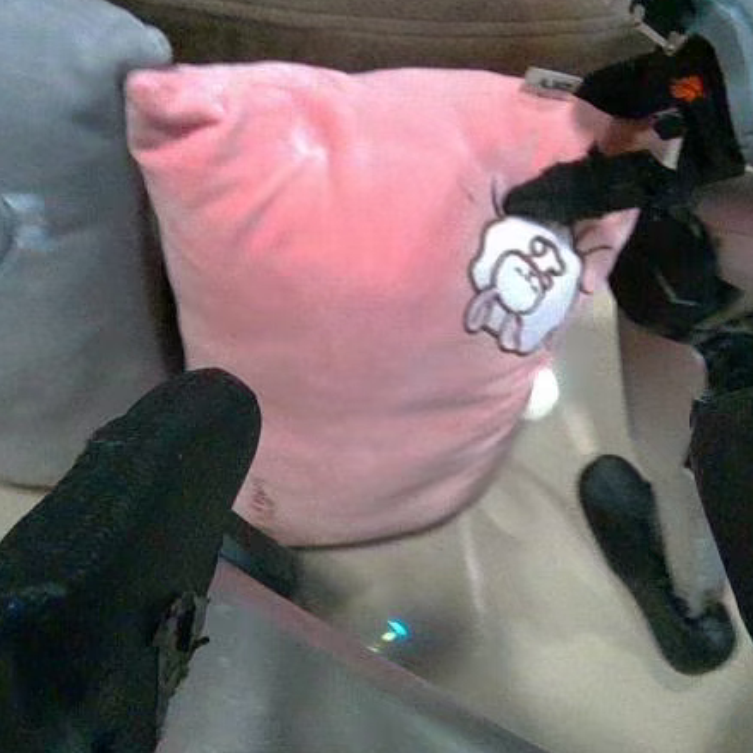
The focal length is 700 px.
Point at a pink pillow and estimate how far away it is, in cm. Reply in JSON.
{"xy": [350, 271], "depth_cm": 33.2}
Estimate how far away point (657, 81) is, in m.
0.30
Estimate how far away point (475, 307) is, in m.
0.37
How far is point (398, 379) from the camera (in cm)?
38.5
